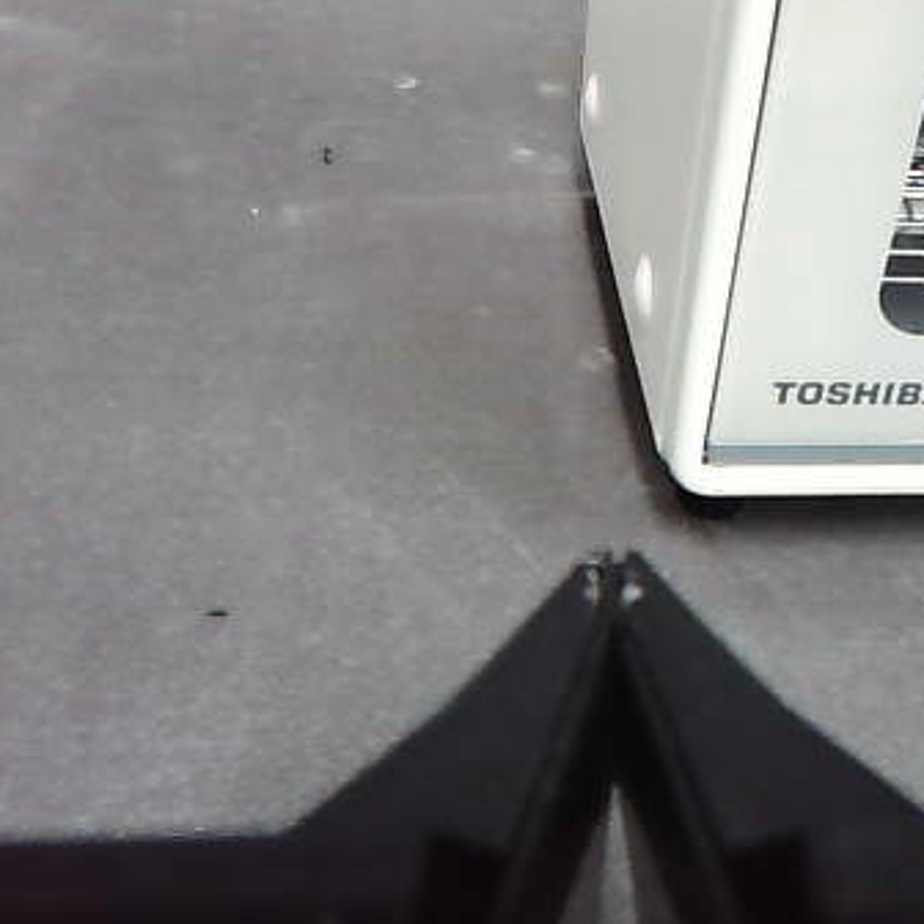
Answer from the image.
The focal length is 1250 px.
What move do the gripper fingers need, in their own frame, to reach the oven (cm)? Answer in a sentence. The move is 5.6 centimetres to the right, 2.6 centimetres up and 13.8 centimetres forward.
